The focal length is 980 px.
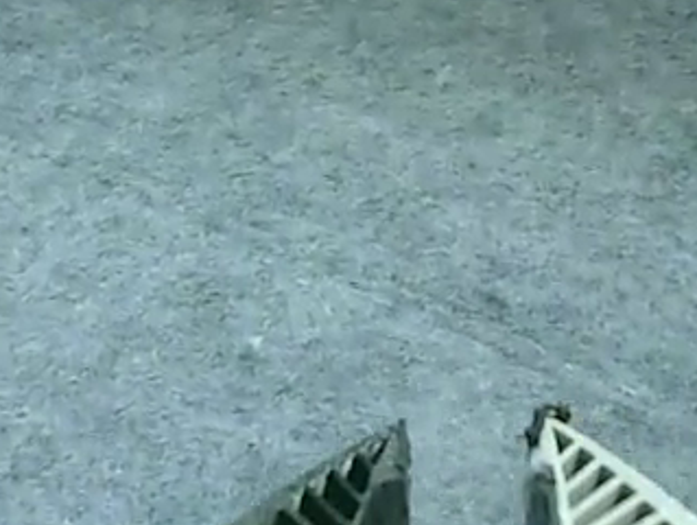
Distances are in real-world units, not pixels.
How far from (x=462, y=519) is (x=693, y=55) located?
6.67 inches

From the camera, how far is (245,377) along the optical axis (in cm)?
23.9

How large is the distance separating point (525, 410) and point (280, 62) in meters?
0.15

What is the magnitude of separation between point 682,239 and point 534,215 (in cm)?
3.9

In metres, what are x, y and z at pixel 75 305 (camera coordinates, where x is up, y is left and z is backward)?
(-0.011, 0.070, -0.263)

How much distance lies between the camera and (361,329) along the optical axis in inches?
9.60

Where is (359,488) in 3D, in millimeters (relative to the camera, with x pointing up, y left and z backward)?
(-30, -1, -129)

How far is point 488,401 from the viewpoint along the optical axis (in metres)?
0.22

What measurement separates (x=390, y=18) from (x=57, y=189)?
0.390ft

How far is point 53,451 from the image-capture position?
0.23 m

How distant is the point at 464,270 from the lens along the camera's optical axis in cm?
25.2

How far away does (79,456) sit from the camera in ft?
0.76

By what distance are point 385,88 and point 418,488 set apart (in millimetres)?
139

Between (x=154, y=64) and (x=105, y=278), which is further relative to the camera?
(x=154, y=64)

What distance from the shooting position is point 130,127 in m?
0.31

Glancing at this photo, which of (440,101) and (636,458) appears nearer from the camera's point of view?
(636,458)

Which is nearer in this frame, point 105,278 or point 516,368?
point 516,368

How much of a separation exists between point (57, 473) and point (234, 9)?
0.18 metres

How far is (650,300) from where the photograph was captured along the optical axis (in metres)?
0.24

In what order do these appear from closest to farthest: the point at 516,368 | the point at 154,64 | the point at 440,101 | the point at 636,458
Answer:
the point at 636,458
the point at 516,368
the point at 440,101
the point at 154,64

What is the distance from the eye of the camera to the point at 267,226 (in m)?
0.27

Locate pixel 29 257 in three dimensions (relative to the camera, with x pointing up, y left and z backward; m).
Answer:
(0.001, 0.086, -0.277)

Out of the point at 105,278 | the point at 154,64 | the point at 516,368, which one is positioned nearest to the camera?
the point at 516,368
